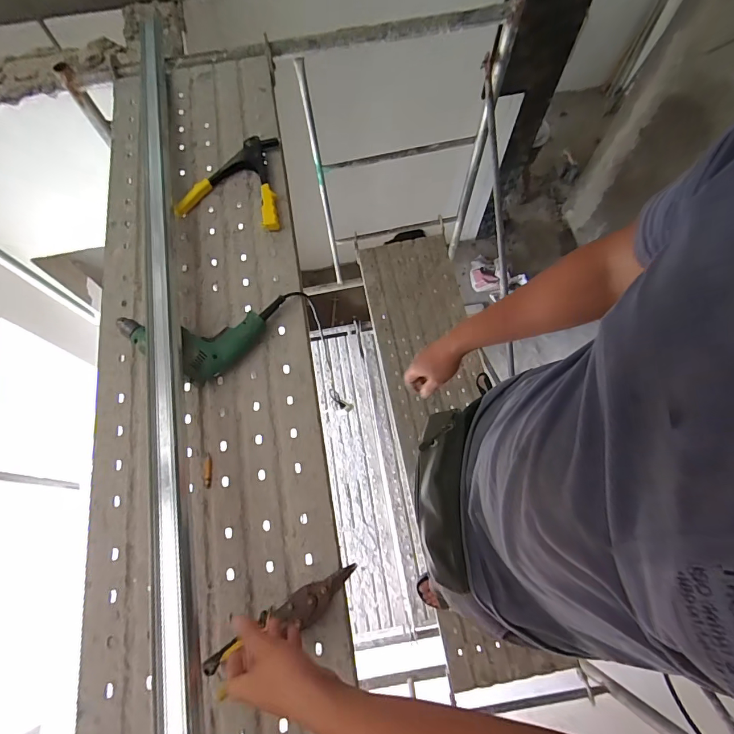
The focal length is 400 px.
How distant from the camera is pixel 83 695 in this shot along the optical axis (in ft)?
1.861

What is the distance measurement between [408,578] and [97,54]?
243.6 centimetres

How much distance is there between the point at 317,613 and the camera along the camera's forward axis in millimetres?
576

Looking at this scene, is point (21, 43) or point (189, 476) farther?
point (21, 43)

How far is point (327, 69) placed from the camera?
1.122m

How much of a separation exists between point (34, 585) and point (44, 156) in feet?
4.626

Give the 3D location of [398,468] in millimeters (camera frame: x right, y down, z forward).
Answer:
(176, 567, 2233)

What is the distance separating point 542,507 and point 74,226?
206.5 cm

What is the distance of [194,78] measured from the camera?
39.26 inches

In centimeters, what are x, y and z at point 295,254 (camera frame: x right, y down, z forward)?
(-15.1, -23.8, 84.4)

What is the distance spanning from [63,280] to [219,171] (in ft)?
5.263

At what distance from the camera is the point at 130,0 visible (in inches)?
50.36

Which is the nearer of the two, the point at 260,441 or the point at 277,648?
the point at 277,648

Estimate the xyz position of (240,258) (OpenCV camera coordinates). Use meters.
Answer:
(-0.264, -0.226, 0.835)

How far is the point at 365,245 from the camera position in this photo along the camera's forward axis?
1.760 metres

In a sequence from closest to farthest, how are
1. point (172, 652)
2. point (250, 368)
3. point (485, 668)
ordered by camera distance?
point (172, 652)
point (250, 368)
point (485, 668)

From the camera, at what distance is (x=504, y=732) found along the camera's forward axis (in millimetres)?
337

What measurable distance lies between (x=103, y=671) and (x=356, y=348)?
1.959 metres

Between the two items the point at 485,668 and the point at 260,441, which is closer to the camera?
the point at 260,441

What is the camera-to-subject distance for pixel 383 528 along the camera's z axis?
214.4 cm

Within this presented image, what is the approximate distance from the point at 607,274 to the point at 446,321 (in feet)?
3.640

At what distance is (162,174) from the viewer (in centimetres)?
90.3

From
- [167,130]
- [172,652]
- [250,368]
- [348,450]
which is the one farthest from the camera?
[348,450]
